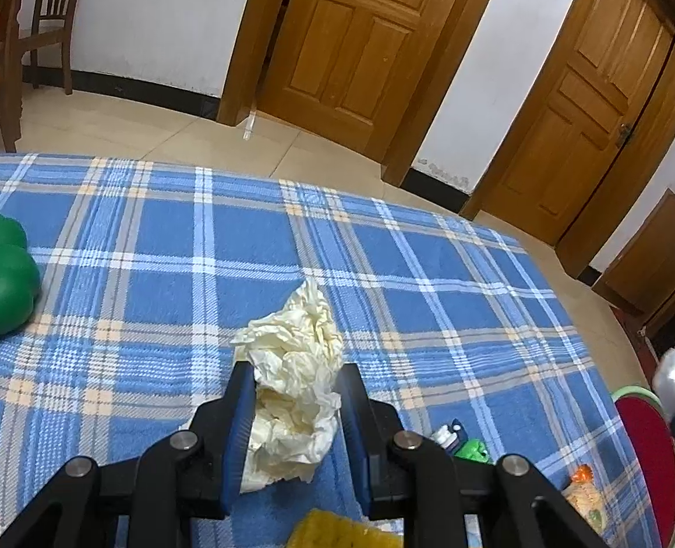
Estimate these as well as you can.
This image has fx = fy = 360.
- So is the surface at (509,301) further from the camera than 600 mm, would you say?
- no
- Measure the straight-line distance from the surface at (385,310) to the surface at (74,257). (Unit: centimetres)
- roughly 18.8 cm
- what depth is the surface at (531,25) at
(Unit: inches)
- roughly 44.4 in
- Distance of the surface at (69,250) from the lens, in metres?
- roughly 0.160 m
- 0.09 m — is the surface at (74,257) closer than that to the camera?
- no
